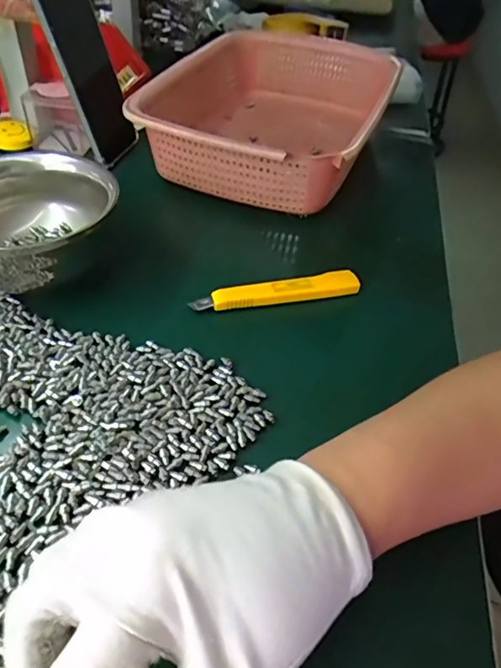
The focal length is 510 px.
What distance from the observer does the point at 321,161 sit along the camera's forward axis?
0.416 metres

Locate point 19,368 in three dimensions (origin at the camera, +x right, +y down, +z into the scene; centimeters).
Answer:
(-14.4, 2.1, 31.6)

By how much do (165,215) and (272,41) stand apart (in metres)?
0.286

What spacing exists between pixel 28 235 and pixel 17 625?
1.032 feet

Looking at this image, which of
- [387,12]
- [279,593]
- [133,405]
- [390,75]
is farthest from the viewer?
[387,12]

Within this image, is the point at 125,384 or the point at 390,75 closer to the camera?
the point at 125,384

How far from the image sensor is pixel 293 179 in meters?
0.429

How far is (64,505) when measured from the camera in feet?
0.844

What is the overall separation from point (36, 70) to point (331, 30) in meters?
0.464

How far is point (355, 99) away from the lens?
1.968 ft

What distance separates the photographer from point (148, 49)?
30.57 inches

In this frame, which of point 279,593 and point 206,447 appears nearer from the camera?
point 279,593

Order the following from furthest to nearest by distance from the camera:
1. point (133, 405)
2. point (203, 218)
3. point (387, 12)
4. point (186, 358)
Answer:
1. point (387, 12)
2. point (203, 218)
3. point (186, 358)
4. point (133, 405)

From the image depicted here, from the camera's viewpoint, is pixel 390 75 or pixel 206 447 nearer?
pixel 206 447

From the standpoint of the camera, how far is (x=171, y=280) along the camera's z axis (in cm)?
51.9

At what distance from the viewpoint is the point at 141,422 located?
0.967ft

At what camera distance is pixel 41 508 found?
0.255 metres

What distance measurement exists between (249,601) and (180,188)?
1.323ft

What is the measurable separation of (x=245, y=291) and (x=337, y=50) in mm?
387

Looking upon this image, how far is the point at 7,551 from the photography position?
23.9 centimetres

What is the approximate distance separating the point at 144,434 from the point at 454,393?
17.2 centimetres

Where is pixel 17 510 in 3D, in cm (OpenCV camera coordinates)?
(-11.7, 8.8, 25.4)

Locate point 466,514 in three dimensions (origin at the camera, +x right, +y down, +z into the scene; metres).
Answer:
(0.100, 0.084, 0.236)
